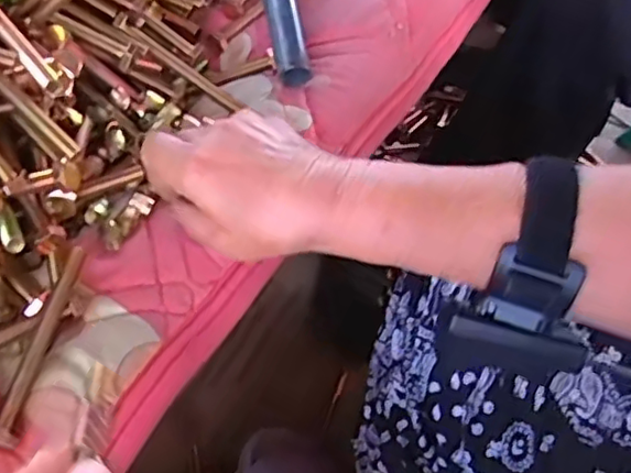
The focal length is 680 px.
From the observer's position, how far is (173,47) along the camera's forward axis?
18.04 inches

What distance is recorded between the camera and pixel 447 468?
0.454 m

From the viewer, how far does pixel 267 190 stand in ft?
1.070

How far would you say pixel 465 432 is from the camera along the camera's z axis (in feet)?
1.438

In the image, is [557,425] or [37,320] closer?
[37,320]

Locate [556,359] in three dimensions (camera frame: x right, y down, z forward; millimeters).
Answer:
(117, 61, 355)

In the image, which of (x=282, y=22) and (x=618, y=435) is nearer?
(x=618, y=435)

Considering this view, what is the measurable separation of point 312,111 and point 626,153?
0.939 m

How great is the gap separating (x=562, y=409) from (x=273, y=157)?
8.63 inches

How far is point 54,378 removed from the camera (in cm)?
30.7

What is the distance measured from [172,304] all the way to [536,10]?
701mm

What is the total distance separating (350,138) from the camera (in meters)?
0.475

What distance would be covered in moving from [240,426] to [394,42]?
0.525 metres

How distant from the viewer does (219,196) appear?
1.088 feet

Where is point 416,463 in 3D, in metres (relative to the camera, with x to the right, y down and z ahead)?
(0.070, 0.162, 0.498)

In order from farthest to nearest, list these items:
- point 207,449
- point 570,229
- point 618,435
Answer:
point 207,449, point 618,435, point 570,229

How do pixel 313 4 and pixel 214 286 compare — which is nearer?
pixel 214 286

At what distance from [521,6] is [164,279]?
3.044ft

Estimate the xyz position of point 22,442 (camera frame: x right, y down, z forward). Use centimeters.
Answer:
(-13.1, 9.3, 28.9)

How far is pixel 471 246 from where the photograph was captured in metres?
0.320

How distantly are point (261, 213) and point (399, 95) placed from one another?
22.5 centimetres

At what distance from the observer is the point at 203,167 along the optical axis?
0.329 metres

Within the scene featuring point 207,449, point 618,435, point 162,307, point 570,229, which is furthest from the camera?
point 207,449
